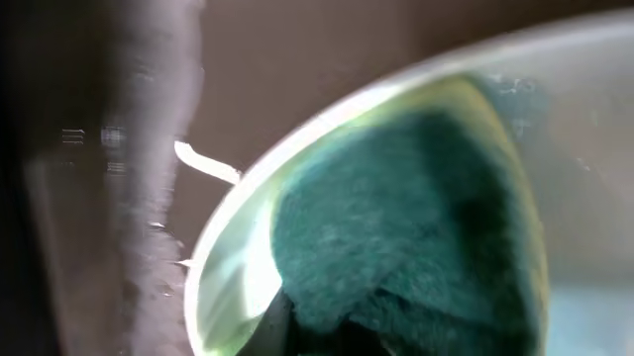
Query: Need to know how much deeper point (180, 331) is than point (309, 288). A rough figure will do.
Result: approx. 6 cm
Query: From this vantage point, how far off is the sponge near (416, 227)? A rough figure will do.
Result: approx. 7 cm
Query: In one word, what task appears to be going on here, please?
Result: Dishwashing
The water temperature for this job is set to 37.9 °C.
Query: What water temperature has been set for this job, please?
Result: 37.9 °C
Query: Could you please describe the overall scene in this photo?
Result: This is a blurry close-up of a dark green, rough-textured pad with a yellowish edge, pressed against a pale, round-rimmed dish. The dish is in front of a brown surface, with a wet-looking greyish strip and a dark area towards the left.
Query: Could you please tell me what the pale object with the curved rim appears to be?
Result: It appears to be a white dish, such as a plate or bowl.
